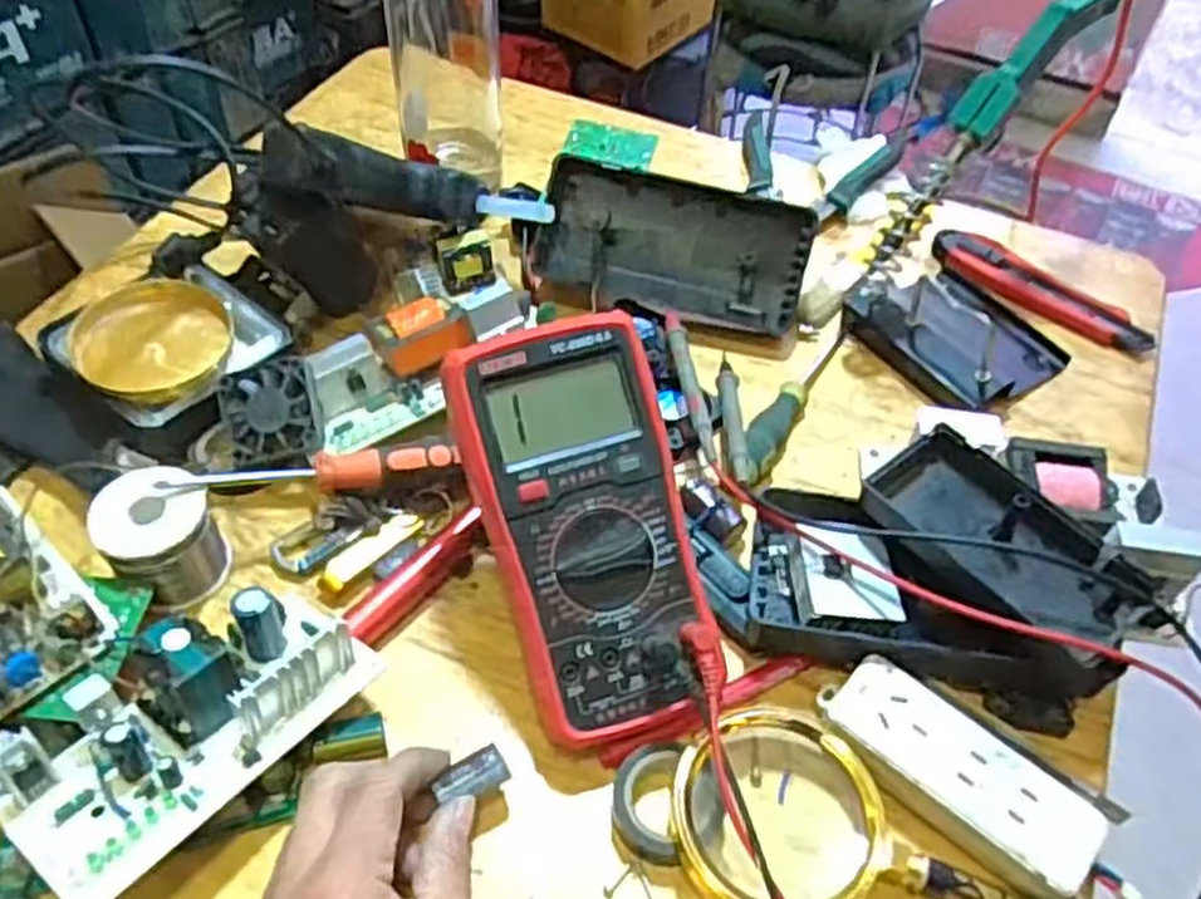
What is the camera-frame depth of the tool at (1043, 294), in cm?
65.4
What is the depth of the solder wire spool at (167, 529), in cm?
48.2
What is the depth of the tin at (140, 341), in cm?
54.7
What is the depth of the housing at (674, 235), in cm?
62.5
